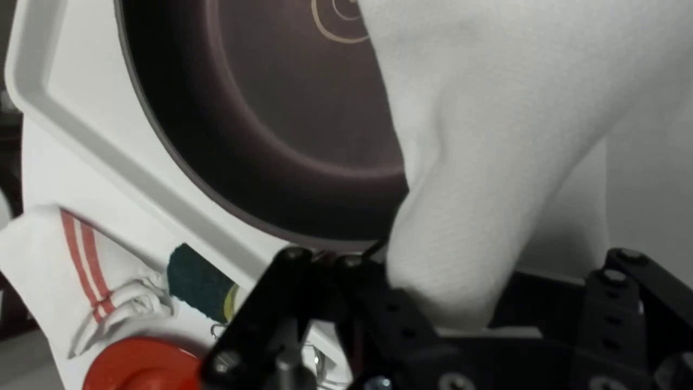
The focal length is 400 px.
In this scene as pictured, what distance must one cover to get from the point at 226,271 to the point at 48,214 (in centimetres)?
22.5

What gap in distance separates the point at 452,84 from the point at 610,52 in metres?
0.037

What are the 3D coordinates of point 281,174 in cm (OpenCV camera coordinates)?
(-4.8, -1.5, 29.6)

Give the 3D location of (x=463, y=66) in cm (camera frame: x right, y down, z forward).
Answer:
(3.3, -3.6, 11.0)

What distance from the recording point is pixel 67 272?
0.391 meters

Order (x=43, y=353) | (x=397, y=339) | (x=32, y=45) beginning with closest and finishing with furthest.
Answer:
(x=397, y=339), (x=32, y=45), (x=43, y=353)

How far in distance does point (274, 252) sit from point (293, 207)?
0.248ft

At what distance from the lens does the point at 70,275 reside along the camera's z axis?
39.0 cm

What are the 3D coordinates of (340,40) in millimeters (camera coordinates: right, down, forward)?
(-4, -109, 278)

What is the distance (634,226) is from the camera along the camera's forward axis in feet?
0.758

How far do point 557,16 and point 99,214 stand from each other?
431mm

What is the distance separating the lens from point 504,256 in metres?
0.107

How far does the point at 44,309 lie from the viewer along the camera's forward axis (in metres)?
0.412

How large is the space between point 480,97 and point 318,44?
20.4 centimetres

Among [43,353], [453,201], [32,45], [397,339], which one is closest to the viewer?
[397,339]

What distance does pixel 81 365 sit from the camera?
1.524ft

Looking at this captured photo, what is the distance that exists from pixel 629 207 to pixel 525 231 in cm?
16.9

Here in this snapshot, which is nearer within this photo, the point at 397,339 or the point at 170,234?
the point at 397,339

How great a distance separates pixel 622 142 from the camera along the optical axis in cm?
22.6

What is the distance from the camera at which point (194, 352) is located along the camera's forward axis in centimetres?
38.6

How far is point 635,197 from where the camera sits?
0.750ft

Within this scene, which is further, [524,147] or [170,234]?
[170,234]
